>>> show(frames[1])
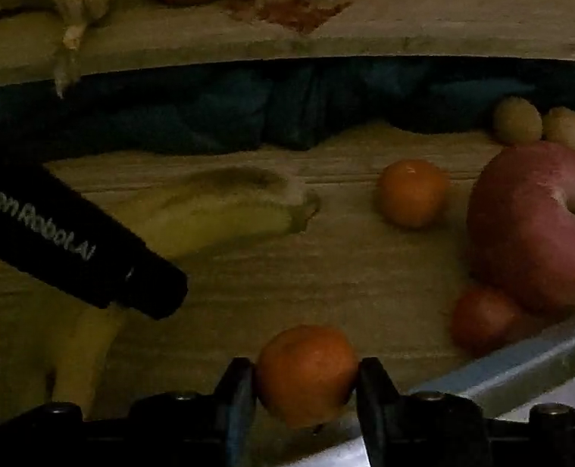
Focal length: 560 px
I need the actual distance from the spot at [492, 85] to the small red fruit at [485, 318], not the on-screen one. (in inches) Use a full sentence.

In the real scene, the spot at [492, 85] and the small red fruit at [485, 318] are separated by 5.6in, point to point.

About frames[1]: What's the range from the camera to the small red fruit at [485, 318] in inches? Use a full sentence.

Looking through the camera, the small red fruit at [485, 318] is about 7.9in away.

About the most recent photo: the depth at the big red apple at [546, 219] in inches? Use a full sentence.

The estimated depth of the big red apple at [546, 219] from the camera is 7.4in.

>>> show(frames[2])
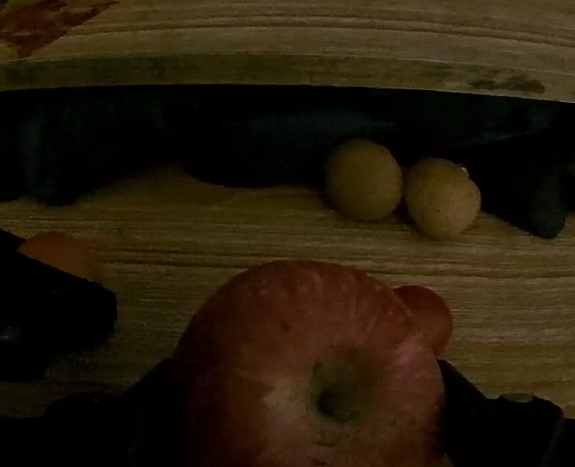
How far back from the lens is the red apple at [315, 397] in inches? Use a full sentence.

From the lens, the red apple at [315, 397] is about 4.1in away.

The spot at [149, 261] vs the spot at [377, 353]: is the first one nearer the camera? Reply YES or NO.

NO

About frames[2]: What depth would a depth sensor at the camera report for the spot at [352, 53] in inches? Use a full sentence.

By my estimate, the spot at [352, 53] is 6.2in from the camera.

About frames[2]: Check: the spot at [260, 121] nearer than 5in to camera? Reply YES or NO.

NO

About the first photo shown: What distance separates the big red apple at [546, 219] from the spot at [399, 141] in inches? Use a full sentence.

The distance separating the big red apple at [546, 219] and the spot at [399, 141] is roughly 4.9in.

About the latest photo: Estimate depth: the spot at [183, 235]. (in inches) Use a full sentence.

The spot at [183, 235] sits 7.9in from the camera.

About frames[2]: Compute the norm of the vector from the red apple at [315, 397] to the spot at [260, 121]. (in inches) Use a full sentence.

The real-world distance between the red apple at [315, 397] and the spot at [260, 121] is approximately 4.5in.

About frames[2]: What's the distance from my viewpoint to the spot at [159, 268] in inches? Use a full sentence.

The picture puts the spot at [159, 268] at a depth of 7.6in.

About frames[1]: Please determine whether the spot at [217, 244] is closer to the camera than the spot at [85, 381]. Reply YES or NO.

NO

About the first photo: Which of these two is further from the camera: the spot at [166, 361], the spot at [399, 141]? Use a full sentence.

For the spot at [166, 361] versus the spot at [399, 141], the deeper object is the spot at [399, 141].

